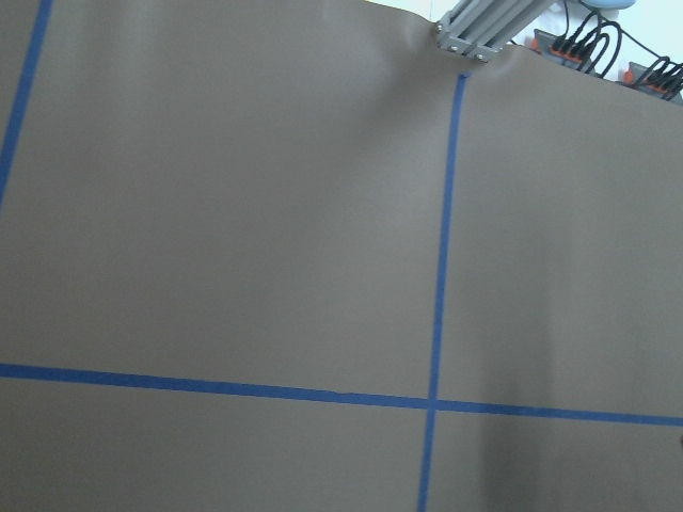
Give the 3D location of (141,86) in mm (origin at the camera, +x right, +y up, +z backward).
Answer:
(-177, 152, -438)

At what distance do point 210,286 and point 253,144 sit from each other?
0.447 feet

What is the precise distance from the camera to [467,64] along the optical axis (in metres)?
0.534

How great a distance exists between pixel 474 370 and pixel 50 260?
0.390 metres

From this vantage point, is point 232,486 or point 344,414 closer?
point 232,486

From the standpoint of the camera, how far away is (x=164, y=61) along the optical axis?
1.466ft

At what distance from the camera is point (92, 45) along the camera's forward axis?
0.431m

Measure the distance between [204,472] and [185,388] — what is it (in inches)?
2.75

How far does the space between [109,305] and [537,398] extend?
41.2 centimetres

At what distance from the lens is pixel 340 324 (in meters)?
0.457

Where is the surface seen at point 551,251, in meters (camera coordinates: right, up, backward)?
(0.224, 0.008, -0.531)

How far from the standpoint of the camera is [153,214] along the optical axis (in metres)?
0.426

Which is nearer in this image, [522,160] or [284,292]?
[284,292]

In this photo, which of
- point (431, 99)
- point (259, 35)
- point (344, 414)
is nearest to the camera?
point (344, 414)

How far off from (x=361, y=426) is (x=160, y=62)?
37.4 cm

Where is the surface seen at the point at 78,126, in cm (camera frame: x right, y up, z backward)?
(-22.3, 11.2, -41.9)

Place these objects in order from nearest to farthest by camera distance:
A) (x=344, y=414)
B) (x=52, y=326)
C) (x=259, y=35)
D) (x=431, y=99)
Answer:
(x=52, y=326)
(x=344, y=414)
(x=259, y=35)
(x=431, y=99)

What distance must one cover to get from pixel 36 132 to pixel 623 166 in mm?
602

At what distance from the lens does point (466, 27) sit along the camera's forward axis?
508 millimetres

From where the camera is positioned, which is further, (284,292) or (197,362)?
(284,292)

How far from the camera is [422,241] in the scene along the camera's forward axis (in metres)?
0.491

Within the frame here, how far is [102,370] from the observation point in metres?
0.398

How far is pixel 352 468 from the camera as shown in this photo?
44.1 cm
